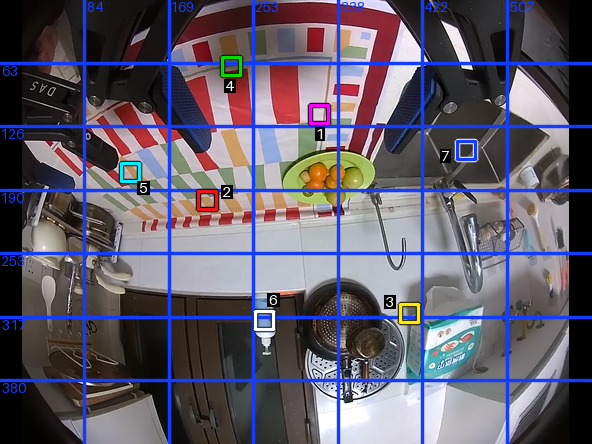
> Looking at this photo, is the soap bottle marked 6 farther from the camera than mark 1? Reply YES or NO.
YES.
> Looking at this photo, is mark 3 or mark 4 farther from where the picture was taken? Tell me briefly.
Looking at mark 3 and mark 4, the one further back is mark 3.
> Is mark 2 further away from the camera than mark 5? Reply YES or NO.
YES.
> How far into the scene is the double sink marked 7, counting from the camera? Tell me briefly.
The depth of the double sink marked 7 is 449 mm.
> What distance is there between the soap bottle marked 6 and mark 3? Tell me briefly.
The distance from the soap bottle marked 6 to mark 3 is 429 mm.
